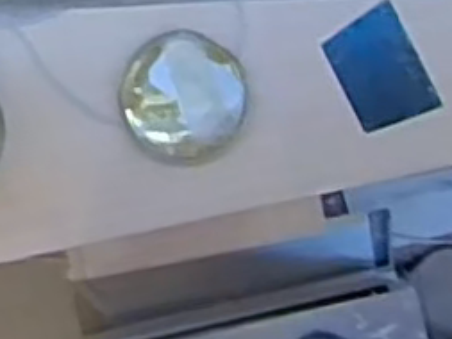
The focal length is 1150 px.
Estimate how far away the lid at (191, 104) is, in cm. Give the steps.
Endpoints: (182, 29), (182, 163)
Real span ≈ 15.4 cm
Span in pixels = 163 - 29 = 134 px
Distance from the camera = focal length · real span / span in pixels = 1150 · 15.4 / 134 = 132.2 cm
